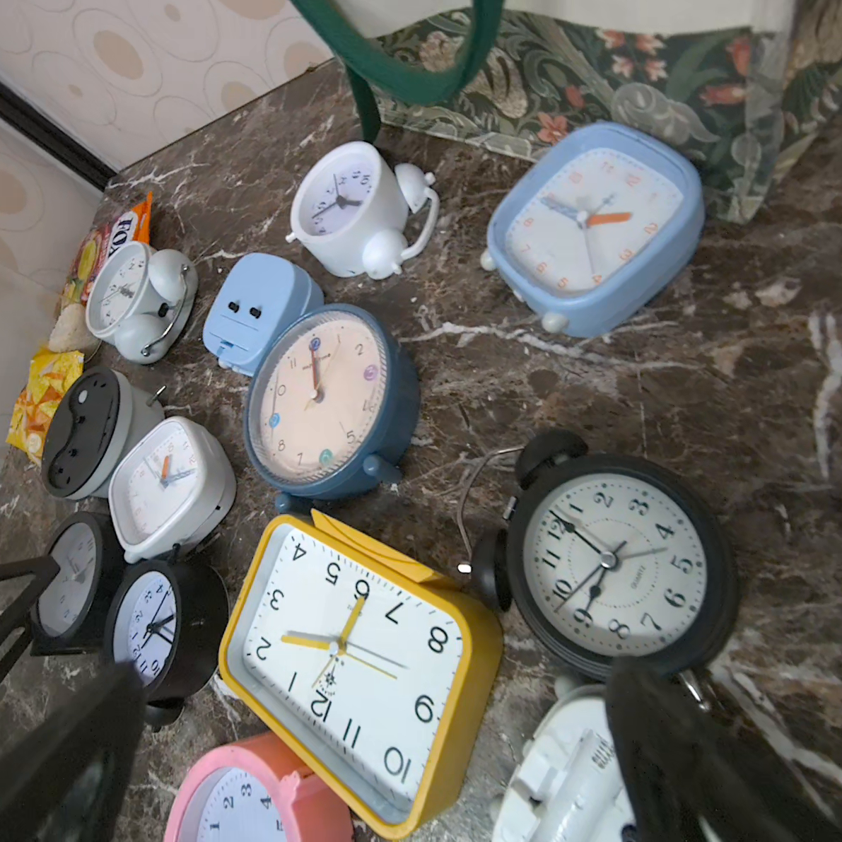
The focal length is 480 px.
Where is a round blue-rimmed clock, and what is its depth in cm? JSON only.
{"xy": [330, 419], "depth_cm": 30.8}
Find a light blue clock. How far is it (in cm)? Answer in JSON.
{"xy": [594, 227], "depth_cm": 24.4}
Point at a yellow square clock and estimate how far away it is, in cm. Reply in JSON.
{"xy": [358, 652], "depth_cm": 24.9}
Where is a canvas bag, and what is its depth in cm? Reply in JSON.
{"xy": [726, 74], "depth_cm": 19.1}
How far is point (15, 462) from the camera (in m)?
0.611
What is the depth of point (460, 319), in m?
0.314
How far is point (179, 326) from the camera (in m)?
0.486
